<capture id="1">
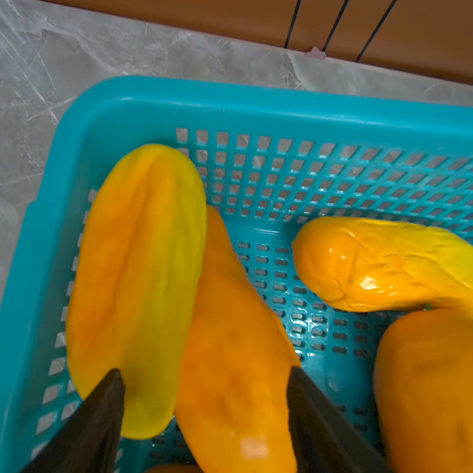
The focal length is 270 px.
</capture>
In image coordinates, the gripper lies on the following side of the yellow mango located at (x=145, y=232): right.
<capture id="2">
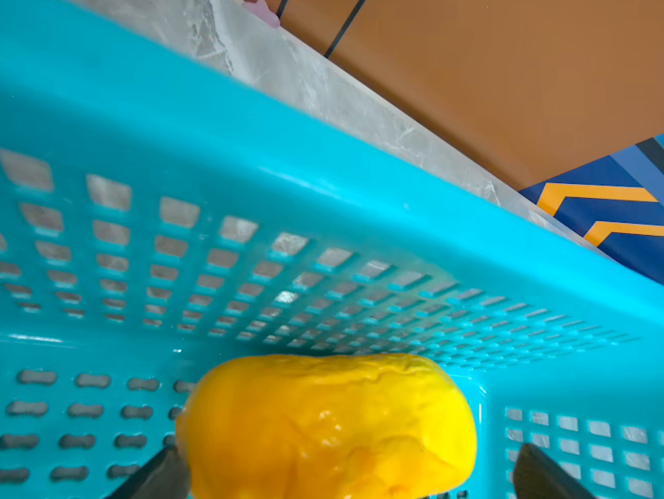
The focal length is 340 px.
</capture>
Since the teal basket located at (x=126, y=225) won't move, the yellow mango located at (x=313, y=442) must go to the left in the image to meet it.
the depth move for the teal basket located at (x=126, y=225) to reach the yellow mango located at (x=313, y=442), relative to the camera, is farther
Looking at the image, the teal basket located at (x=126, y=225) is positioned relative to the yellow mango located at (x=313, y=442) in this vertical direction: up.
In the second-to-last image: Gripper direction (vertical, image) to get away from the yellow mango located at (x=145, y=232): down.
